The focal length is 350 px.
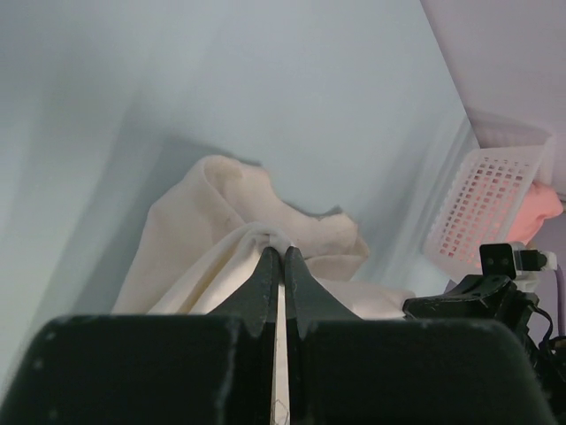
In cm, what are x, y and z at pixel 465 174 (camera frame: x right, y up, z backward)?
(29.0, 6.0, -54.7)

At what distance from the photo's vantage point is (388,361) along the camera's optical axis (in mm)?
31

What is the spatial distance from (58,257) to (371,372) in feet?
0.573

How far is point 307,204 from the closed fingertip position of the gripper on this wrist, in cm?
14.6

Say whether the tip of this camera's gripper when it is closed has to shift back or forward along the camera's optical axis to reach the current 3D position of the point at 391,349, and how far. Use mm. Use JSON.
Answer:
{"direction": "back", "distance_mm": 118}

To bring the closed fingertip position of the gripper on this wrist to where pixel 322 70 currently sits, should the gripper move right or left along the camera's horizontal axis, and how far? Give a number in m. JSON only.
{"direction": "right", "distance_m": 0.029}

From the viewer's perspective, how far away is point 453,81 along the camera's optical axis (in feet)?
1.417

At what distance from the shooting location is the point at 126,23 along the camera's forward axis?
15.1 cm

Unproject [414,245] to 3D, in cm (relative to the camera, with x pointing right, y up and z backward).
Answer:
(20.0, -5.1, -53.0)

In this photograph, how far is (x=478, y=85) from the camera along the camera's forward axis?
420mm

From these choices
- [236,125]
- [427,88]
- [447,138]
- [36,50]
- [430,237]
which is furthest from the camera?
[430,237]

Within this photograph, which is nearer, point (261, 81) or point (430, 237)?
point (261, 81)

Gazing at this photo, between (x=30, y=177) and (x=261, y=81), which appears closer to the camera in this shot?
(x=30, y=177)

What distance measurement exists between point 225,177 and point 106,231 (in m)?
0.078

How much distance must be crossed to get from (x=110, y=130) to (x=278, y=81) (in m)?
0.110

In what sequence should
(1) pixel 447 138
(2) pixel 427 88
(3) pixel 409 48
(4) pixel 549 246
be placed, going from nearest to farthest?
1. (3) pixel 409 48
2. (2) pixel 427 88
3. (1) pixel 447 138
4. (4) pixel 549 246

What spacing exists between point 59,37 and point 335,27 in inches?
6.99

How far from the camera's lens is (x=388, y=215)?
0.424m

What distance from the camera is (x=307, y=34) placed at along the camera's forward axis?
0.227 m

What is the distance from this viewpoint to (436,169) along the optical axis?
1.604ft

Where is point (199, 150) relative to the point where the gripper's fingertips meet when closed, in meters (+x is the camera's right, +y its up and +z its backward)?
(-0.048, 0.054, -0.048)

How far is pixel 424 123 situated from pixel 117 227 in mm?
364

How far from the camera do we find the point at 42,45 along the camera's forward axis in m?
0.134

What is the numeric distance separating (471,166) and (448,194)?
5.6 centimetres

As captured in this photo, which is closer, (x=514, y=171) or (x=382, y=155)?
(x=382, y=155)

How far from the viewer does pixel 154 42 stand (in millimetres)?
162

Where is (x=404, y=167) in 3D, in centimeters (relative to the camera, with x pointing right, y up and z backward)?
(14.3, 5.4, -40.9)
